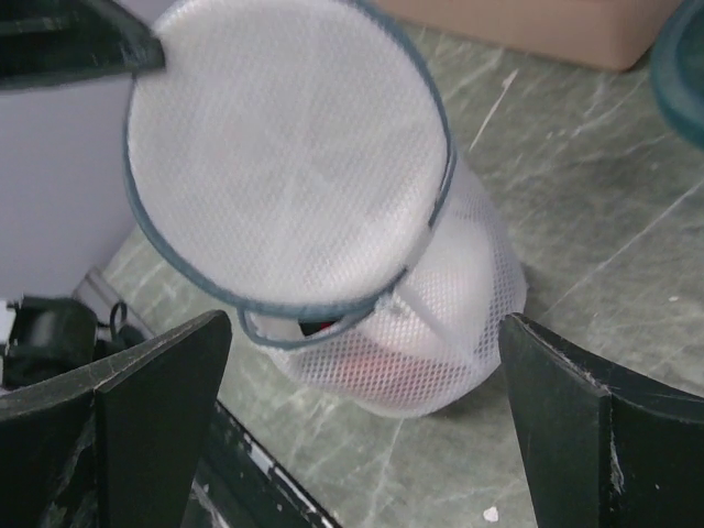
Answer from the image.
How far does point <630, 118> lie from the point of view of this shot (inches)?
That's 14.5 in.
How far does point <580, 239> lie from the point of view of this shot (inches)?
That's 13.7 in.
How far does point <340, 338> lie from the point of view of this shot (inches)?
That's 11.0 in.
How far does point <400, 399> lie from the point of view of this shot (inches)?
That's 11.8 in.
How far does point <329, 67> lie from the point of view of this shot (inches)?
That's 8.9 in.
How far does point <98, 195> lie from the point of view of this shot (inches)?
That's 29.3 in.
